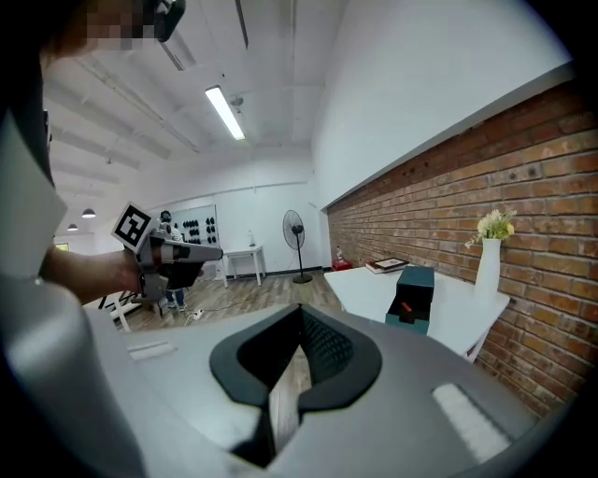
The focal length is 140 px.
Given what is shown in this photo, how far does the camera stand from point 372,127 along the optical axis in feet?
2.710

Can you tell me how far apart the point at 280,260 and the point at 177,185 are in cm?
353.1

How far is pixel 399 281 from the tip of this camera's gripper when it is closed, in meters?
0.589

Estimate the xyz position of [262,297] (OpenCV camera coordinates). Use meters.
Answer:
(-0.673, 1.050, 2.205)

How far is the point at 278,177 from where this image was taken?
3.166m

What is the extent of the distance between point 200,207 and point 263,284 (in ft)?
8.326

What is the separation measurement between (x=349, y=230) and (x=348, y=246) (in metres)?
0.284

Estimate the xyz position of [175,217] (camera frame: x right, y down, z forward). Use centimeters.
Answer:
(-354.1, -49.9, 313.4)

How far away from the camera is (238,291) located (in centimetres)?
243.9

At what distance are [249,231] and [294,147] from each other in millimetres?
2342

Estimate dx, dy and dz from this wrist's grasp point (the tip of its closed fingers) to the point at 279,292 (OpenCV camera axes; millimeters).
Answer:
(-384, 960, 2241)

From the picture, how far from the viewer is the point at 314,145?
9.091ft

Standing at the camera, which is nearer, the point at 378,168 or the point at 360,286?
the point at 360,286

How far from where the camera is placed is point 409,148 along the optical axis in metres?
0.571

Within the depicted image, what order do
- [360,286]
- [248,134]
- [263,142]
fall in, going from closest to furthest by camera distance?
[360,286] < [248,134] < [263,142]

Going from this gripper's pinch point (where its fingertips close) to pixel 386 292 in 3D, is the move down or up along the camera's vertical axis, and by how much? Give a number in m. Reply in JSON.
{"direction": "down", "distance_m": 0.209}

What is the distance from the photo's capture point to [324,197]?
2.562 m

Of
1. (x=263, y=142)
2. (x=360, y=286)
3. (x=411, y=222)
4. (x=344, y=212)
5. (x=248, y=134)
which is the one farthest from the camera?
(x=263, y=142)

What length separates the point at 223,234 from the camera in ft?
10.421

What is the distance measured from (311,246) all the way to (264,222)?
4.047 feet

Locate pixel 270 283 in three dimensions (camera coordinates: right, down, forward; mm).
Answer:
(-661, 1012, 2812)

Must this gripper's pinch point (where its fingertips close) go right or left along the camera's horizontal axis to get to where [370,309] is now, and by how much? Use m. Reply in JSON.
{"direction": "right", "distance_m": 0.261}

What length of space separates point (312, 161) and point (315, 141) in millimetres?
580

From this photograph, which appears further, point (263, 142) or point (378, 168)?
point (263, 142)

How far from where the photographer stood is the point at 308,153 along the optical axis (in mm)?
3177

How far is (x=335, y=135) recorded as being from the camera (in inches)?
60.56

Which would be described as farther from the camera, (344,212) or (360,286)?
(344,212)
